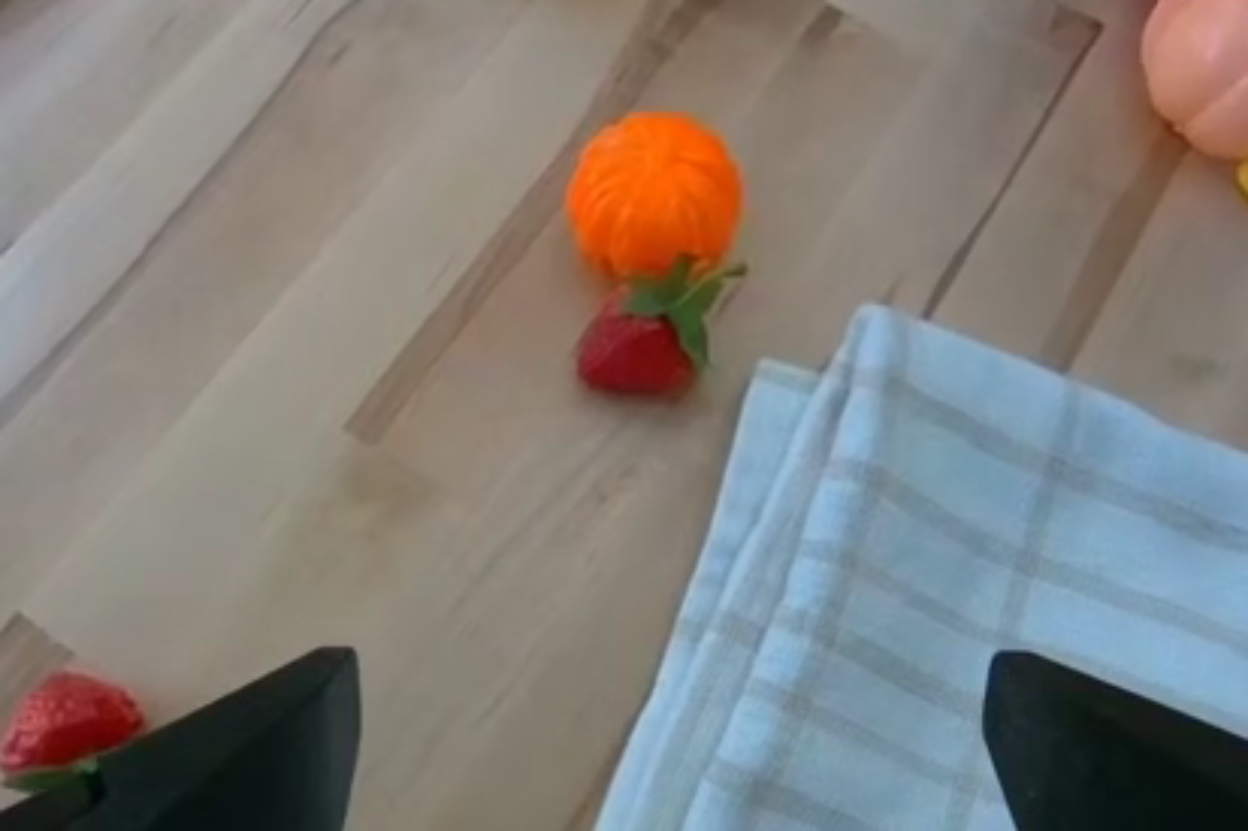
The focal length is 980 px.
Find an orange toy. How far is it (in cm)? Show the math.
Position in the image: (657, 176)
Edges: (571, 215), (734, 172)
Span in the image = √((734 - 571)² + (215 - 172)²) = 169 px
True span ≈ 4.9 cm
Depth = focal length · true span / span in the image = 980 · 4.9 / 169 = 28.4 cm
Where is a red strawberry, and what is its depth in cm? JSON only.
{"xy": [80, 717], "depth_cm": 24.4}
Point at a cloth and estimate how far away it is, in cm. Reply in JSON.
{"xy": [965, 512], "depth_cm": 24.8}
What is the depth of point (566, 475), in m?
0.288
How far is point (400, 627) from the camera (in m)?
0.275
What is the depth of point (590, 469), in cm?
28.9
